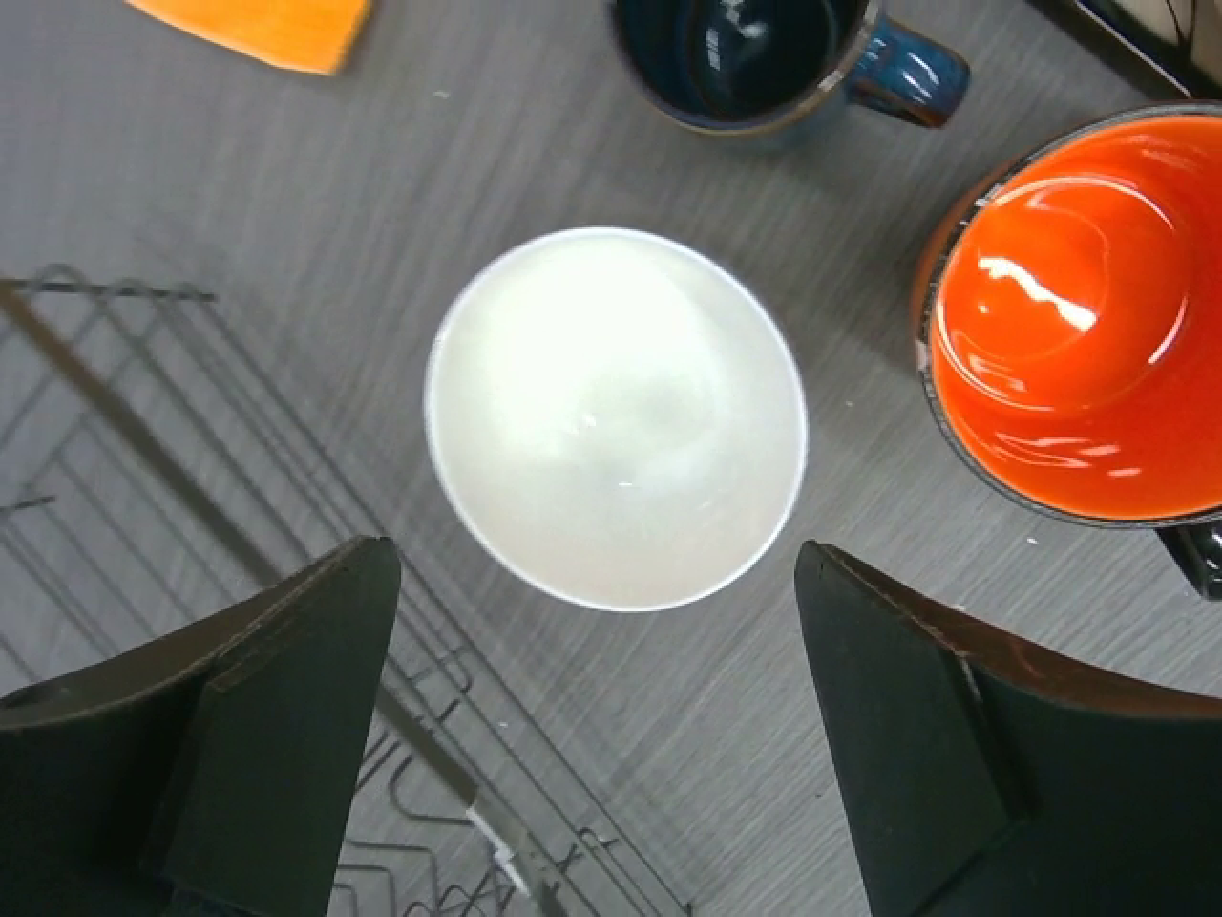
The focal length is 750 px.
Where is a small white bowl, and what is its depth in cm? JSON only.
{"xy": [617, 405], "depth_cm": 27.5}
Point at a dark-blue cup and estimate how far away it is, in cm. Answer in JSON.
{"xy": [732, 67], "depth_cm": 23.3}
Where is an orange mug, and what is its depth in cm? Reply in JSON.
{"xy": [1066, 291], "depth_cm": 22.4}
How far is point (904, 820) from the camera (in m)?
0.10
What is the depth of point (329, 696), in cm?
11.3
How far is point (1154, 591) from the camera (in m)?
0.25
